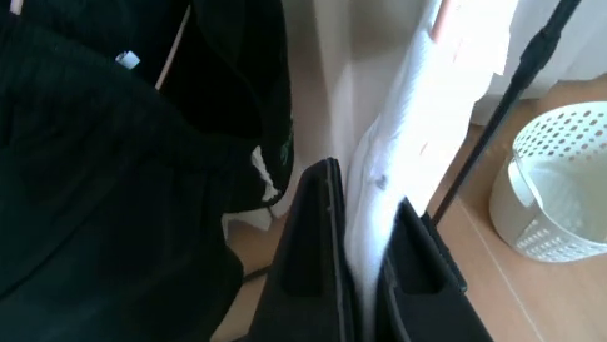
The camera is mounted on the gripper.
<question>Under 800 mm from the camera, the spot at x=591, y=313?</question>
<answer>no</answer>
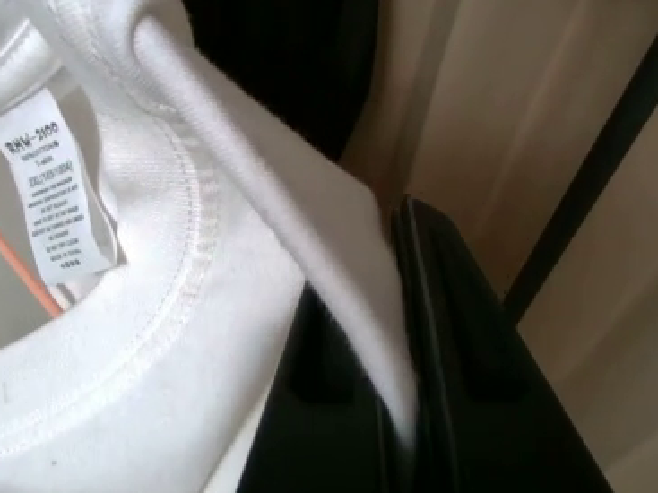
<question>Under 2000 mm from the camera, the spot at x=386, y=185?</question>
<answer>yes</answer>
